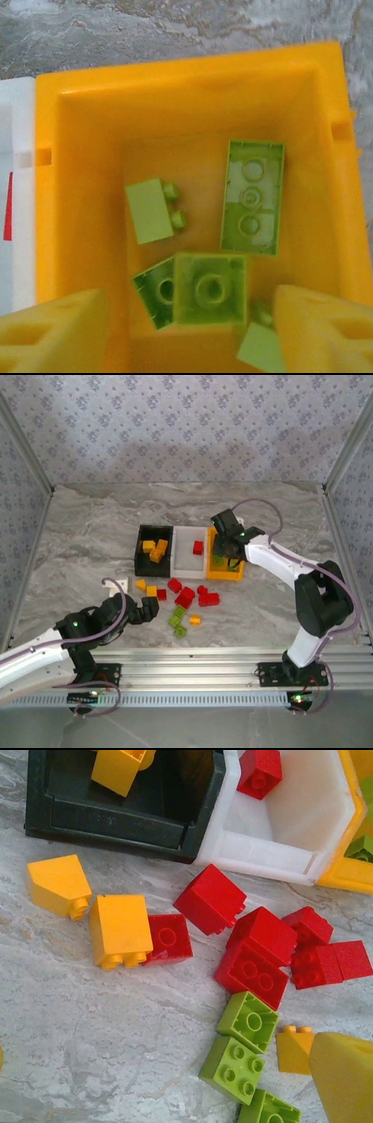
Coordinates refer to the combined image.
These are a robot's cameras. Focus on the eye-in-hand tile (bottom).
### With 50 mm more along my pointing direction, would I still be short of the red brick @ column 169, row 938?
yes

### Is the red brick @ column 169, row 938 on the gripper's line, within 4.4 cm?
yes

